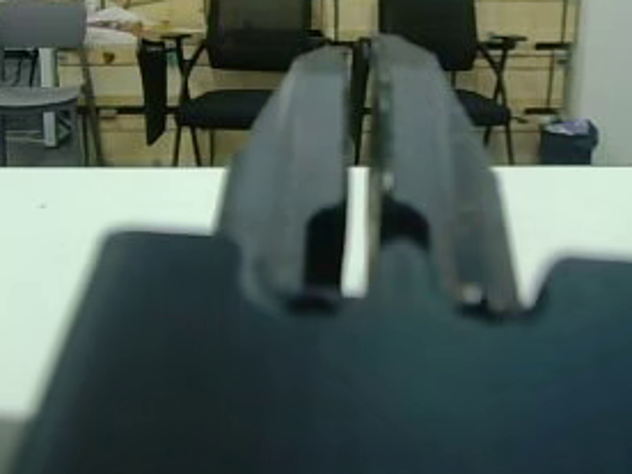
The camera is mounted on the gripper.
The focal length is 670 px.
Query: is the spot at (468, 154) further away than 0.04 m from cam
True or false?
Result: True.
